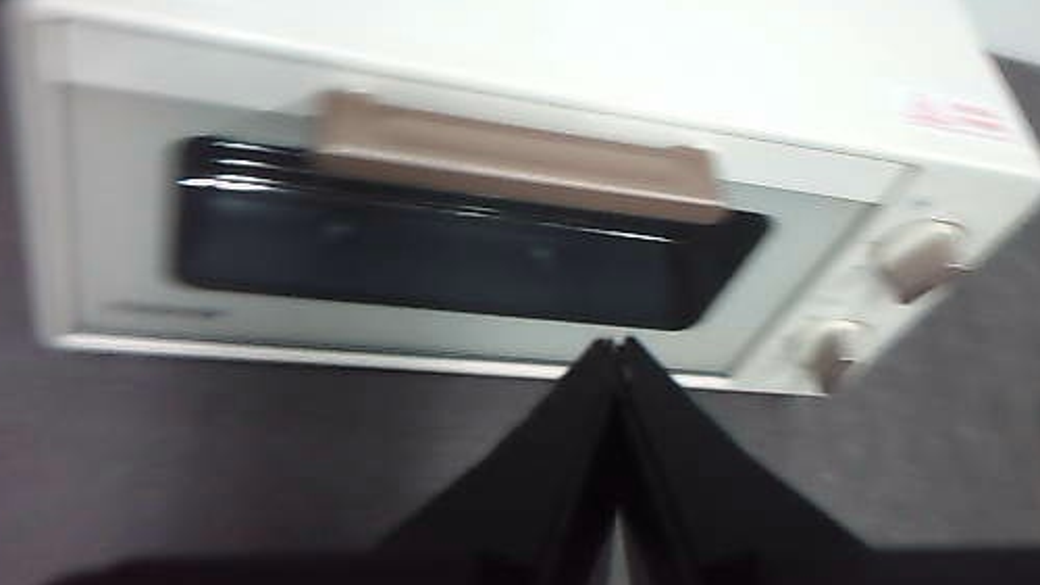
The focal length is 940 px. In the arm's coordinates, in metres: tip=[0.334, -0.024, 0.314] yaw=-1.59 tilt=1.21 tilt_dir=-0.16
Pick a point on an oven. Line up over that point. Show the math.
Oven: pixel (498, 53)
Spot straight below the gripper: below the picture
Offset right in the picture ≈ -0.011 m
Offset up in the picture ≈ 0.193 m
Picture right, in the arm's axes = (cos(yaw), sin(yaw)) = (cos(-1.59), sin(-1.59)) = (-0.019, -1.000)
Picture up, in the arm's axes = (-sin(yaw), cos(yaw)) = (1.000, -0.019)
Move = offset right × picture right + offset up × picture up = -0.011 × (-0.019, -1.000) + 0.193 × (1.000, -0.019) = (0.193, 0.007) m
Goal = tip + move = (0.334, -0.024) + (0.193, 0.007) = (0.527, -0.017) m
Length of the move = √(0.193² + 0.007²) = 0.193 m
Lined up to begin with (within 0.02 m)? 0.193 ≥ 0.02, so no
